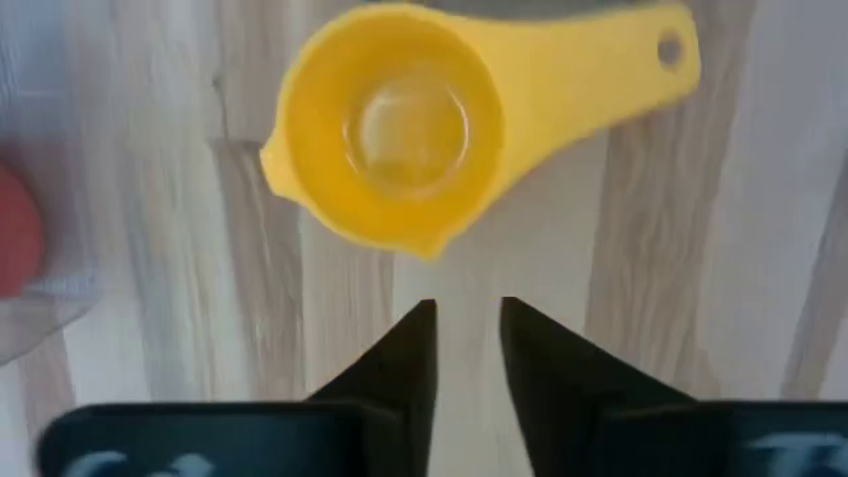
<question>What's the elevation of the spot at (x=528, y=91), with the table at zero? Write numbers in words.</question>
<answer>Four centimetres.</answer>
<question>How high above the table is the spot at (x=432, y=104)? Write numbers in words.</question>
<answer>Zero centimetres.</answer>
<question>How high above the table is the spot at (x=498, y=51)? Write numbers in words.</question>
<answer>Five centimetres.</answer>
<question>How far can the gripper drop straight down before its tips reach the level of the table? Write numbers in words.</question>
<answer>Eight centimetres.</answer>
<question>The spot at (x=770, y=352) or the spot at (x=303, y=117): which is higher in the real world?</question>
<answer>The spot at (x=303, y=117).</answer>
